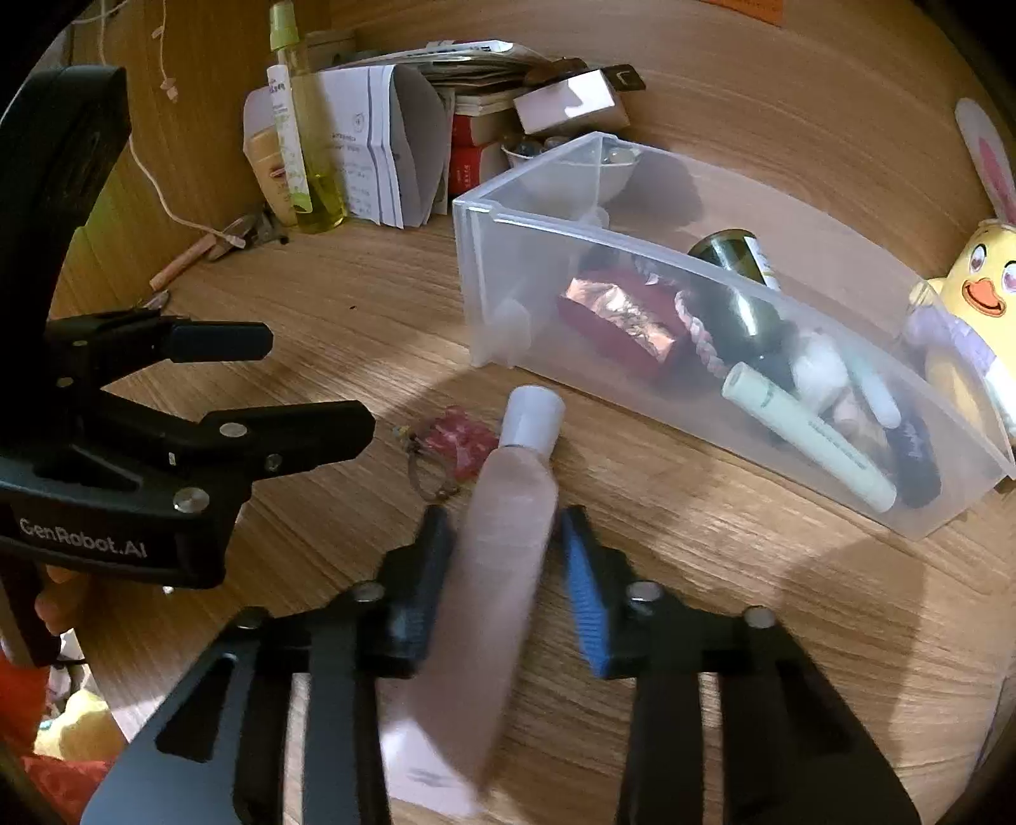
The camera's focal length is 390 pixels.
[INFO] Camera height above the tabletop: 0.124 metres.
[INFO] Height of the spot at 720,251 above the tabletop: 0.056 metres.
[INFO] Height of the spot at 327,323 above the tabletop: 0.000 metres.
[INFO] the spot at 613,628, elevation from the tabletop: 0.043 metres.
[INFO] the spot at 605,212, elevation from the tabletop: 0.023 metres.
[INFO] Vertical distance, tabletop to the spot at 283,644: 0.047 metres.
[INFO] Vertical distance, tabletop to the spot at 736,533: 0.000 metres.
